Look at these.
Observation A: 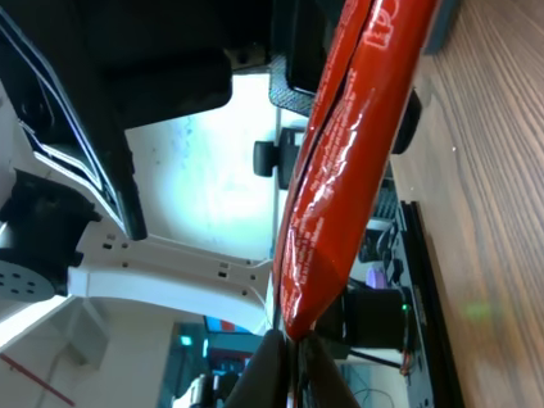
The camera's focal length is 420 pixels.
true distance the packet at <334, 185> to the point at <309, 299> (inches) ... 0.9
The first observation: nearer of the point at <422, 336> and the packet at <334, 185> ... packet at <334, 185>
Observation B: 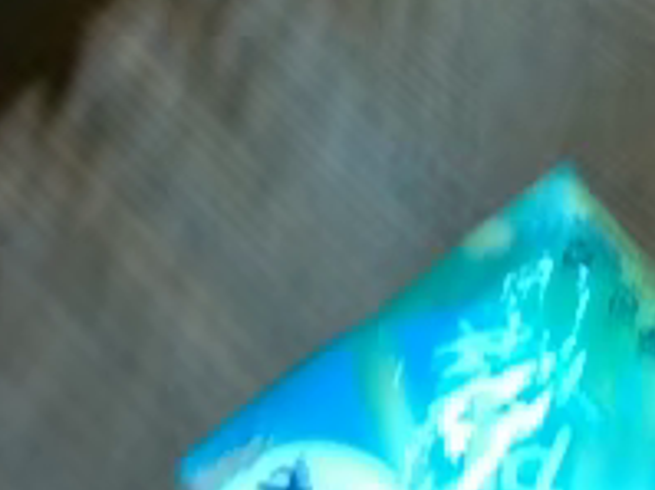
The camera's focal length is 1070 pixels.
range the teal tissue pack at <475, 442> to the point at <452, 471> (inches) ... 0.2
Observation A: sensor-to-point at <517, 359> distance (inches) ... 10.9
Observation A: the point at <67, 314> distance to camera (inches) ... 149.0
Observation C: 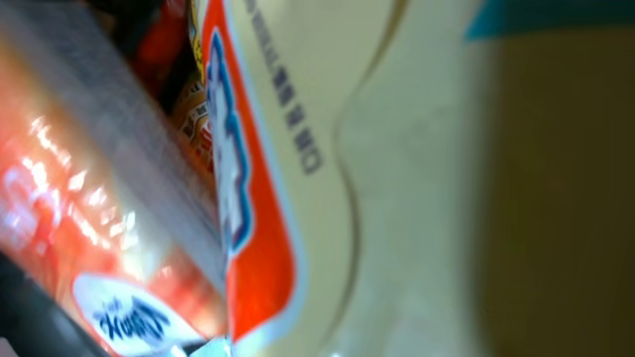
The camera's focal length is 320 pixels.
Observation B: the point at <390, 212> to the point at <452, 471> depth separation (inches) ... 1.7
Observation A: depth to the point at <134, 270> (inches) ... 14.3
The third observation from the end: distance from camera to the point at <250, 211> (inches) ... 133.3
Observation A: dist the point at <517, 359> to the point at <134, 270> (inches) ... 11.9
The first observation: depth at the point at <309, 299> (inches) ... 3.1
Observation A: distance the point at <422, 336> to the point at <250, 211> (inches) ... 118.3
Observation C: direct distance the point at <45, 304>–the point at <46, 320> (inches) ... 0.3
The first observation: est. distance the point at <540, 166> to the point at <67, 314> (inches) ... 164.2
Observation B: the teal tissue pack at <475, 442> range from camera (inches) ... 5.9
